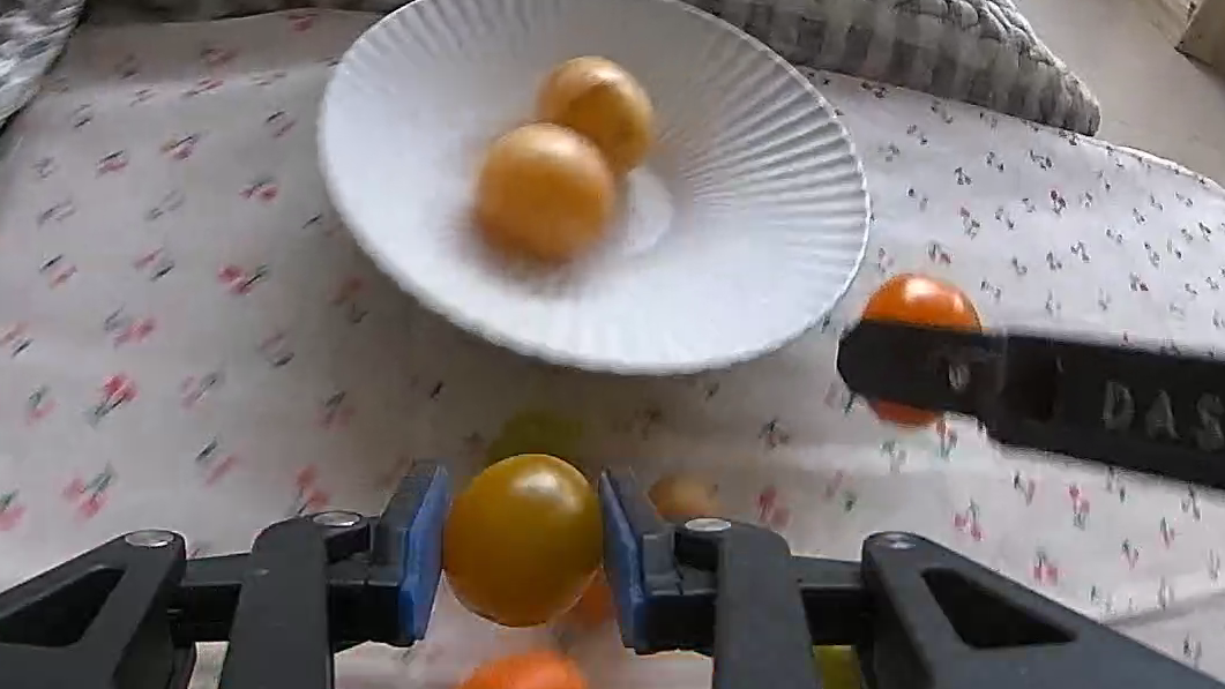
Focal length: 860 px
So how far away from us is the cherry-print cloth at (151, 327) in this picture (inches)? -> 11.1 inches
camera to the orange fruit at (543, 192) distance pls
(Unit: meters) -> 0.292 meters
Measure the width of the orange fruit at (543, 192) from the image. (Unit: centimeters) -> 4.7 centimeters
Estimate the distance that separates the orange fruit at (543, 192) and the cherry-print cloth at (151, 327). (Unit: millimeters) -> 144 millimeters
